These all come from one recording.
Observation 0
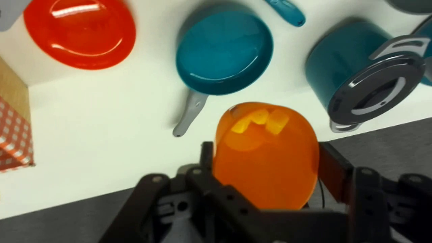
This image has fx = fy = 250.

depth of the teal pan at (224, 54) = 12.1 inches.
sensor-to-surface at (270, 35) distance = 10.9 inches.
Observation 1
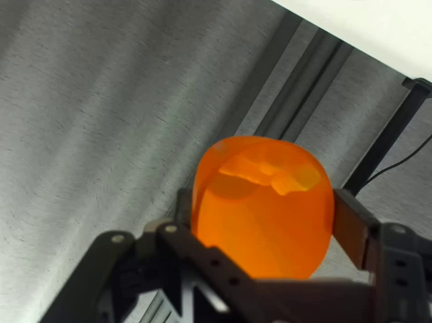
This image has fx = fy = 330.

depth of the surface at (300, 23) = 34.9 inches.
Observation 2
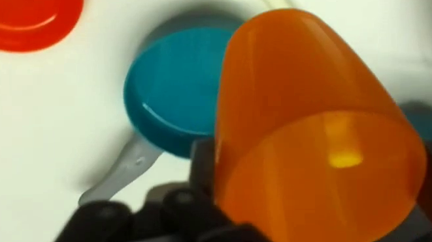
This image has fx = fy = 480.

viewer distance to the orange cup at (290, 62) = 6.3 inches.
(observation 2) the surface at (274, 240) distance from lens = 6.7 inches.
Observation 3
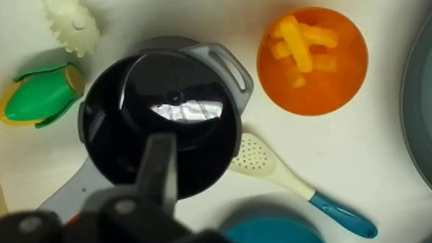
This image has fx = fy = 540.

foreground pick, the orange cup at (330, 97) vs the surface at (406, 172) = The orange cup at (330, 97).
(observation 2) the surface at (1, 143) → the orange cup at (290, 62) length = 11.8 inches.
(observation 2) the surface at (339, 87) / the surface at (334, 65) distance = 0.6 inches.
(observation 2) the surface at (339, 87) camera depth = 5.7 inches.
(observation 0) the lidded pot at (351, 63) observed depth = 11.0 inches.
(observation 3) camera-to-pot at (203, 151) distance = 17.7 inches.
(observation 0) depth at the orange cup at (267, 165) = 7.1 inches.
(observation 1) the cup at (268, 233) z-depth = 7.2 inches.
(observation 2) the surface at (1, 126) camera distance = 14.8 inches.
